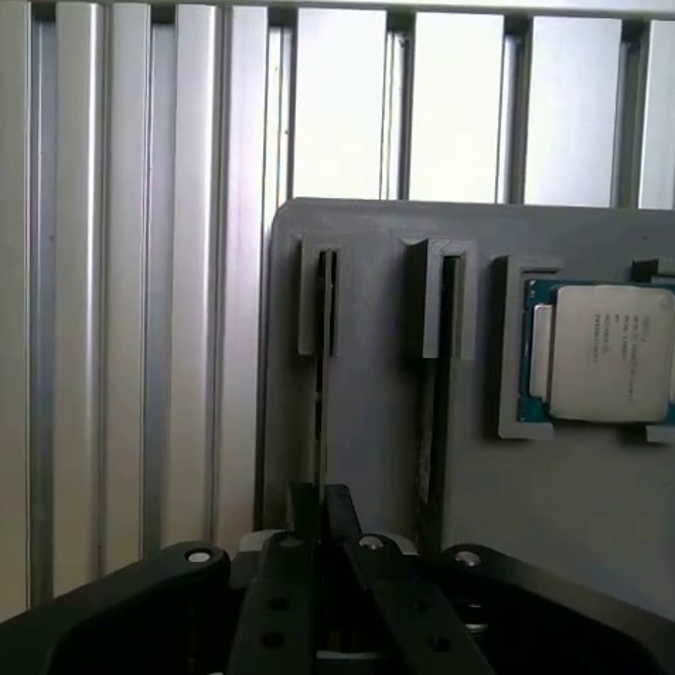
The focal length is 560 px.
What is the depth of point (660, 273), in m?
0.17
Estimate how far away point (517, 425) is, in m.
0.17
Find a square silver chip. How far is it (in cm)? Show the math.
Pixel: (614, 331)
Opposite edges: (609, 422), (616, 285)
Size in the image = √((616 - 609)² + (422 - 285)²) = 137 px
True size ≈ 4.2 cm
Depth = focal length × true size / size in the image = 560 × 4.2 / 137 = 17.2 cm
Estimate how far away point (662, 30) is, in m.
0.19
